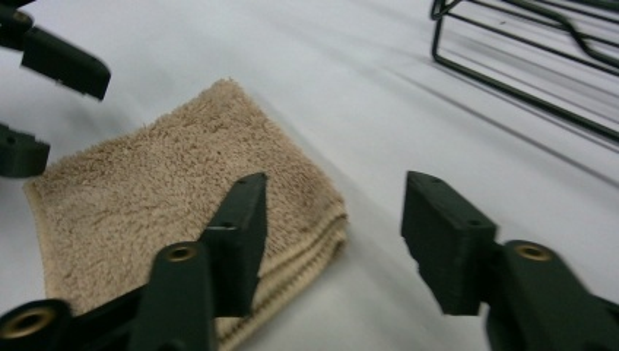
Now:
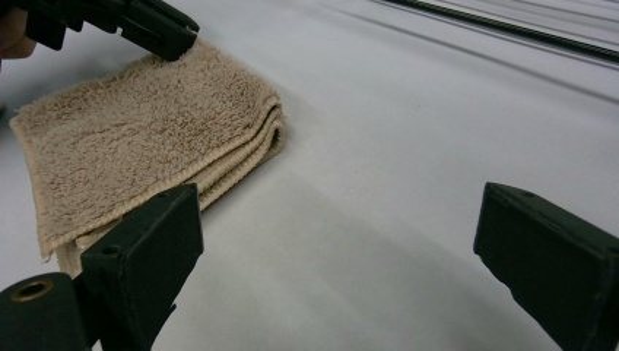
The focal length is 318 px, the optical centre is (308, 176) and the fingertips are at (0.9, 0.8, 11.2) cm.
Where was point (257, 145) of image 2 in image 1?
[314, 256]
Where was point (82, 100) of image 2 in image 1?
[106, 163]
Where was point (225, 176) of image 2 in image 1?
[276, 293]
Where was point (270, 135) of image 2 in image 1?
[332, 247]
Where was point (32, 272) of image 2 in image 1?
out of view
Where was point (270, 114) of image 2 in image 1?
[333, 224]
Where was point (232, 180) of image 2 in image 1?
[284, 298]
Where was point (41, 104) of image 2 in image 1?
[60, 167]
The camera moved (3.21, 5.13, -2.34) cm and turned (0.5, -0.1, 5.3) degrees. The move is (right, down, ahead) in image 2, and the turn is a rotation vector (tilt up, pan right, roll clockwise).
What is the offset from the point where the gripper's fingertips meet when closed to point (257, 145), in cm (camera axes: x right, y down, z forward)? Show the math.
Same point in image 1: (314, 256)
Lens distortion: small
Without the rotation = (314, 256) rotated by (-0.5, 0.1, -5.3) degrees = (322, 258)
Disparity in y = 258 - 145 = 113 px
Pixels from centre = 258 - 176 = 82 px
Depth = (focal length * move down - pixels from centre * move ahead) / disparity = (318 * 5.13 - 82 * (-2.34)) / 113 = (1631.34 - (-191.88)) / 113 = 1823.22 / 113 = 16.1 cm
Right of the camera = (x - centre x) * depth / focal length = (257 - 308) * 16.1 / 318 = -2.6 cm
Down from the camera = (y - centre y) * depth / focal length = (145 - 176) * 16.1 / 318 = -1.6 cm
From the fingertips = (right, down, depth) - fingertips = (-2.6, -1.6, 16.1) - (0.9, 0.8, 11.2) = (-3.5, -2.4, 4.9) cm
Between the fingers? no
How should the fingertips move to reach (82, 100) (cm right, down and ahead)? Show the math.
Same point in image 1: (106, 163)
Lens distortion: small
Without the rotation = (106, 163) rotated by (-0.5, 0.1, -5.3) degrees = (107, 184)
Disparity in y = 184 - 100 = 84 px
Pixels from centre = 184 - 176 = 8 px
Depth = (focal length * move down - pixels from centre * move ahead) / disparity = (318 * 5.13 - 8 * (-2.34)) / 84 = (1631.34 - (-18.72)) / 84 = 1650.06 / 84 = 19.6 cm
Right of the camera ~ -14.1 cm
Down from the camera ~ -4.7 cm
From the fingertips = (right, down, depth) - fingertips = (-14.1, -4.7, 19.6) - (0.9, 0.8, 11.2) = (-15.0, -5.5, 8.4) cm
Between the fingers? no
